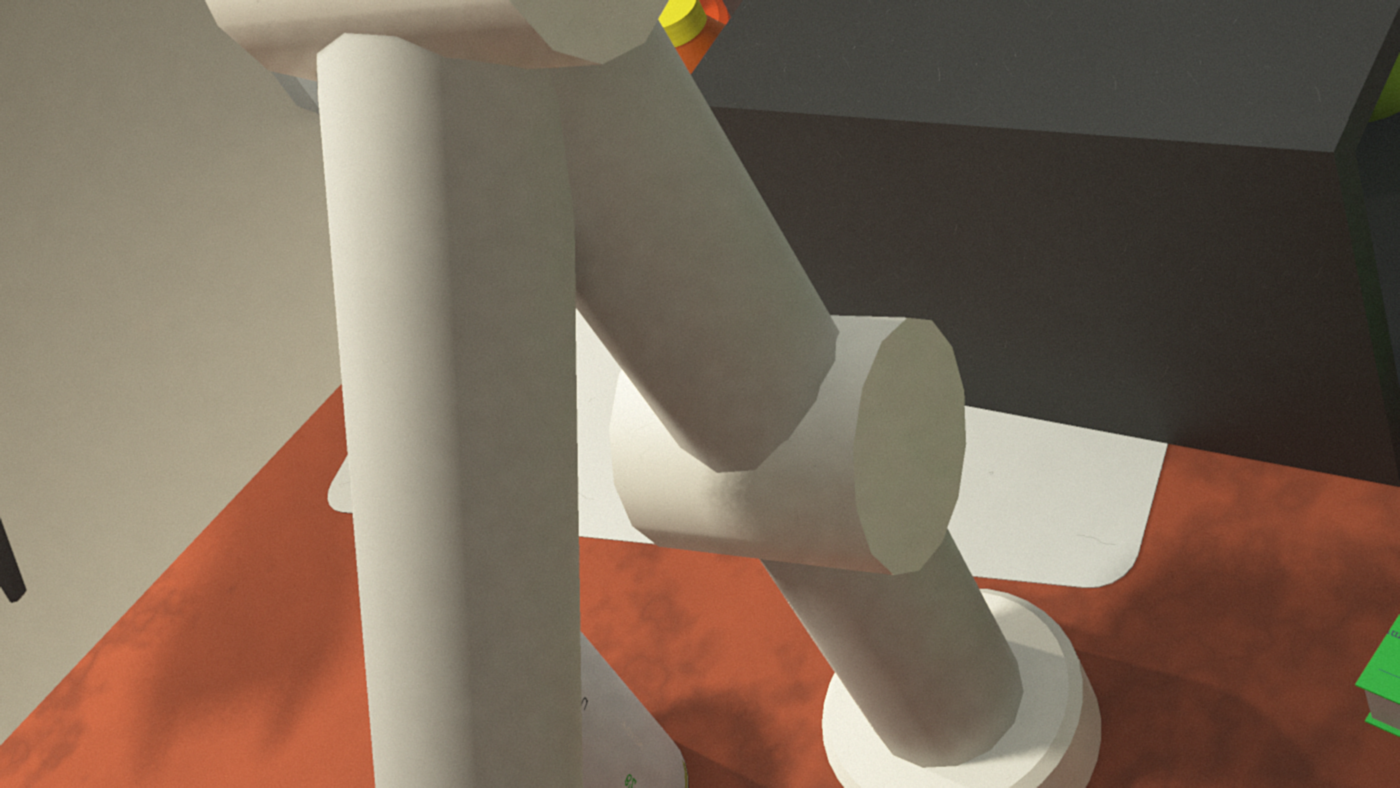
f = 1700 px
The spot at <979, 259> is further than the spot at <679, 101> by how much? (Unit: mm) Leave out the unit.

251

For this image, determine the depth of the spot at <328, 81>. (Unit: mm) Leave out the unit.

365

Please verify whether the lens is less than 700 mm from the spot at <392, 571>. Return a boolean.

true

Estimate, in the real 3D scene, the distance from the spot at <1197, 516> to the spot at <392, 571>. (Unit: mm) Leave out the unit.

362

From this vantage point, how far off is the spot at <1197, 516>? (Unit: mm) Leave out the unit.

657

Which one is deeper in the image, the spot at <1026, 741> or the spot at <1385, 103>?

spot at <1385, 103>

